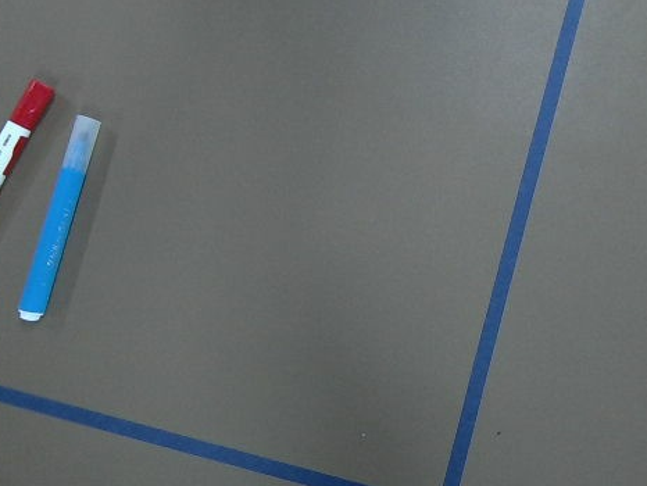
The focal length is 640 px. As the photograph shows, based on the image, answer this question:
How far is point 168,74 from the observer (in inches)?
16.60

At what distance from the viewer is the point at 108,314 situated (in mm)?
420

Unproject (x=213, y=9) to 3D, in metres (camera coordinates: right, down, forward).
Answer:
(-0.073, -0.154, 0.421)

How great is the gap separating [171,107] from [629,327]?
0.33m

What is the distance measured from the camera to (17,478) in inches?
16.59

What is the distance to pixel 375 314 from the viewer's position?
409 mm

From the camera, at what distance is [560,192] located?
15.90 inches

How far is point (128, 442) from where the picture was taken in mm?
417

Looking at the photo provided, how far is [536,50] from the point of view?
407 mm

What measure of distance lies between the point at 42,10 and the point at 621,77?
0.38 m

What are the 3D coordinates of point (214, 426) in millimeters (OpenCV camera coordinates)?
(-69, 116, 414)

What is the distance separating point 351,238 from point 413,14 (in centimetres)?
15.2

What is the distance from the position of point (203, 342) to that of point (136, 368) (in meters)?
0.04

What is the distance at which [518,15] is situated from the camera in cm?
40.8

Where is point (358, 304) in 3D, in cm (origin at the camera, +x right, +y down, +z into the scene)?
(2.3, 3.9, 41.0)

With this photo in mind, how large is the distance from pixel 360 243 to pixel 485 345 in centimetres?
10.2

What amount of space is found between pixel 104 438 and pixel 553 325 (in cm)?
29.3

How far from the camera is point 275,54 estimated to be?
0.42 metres
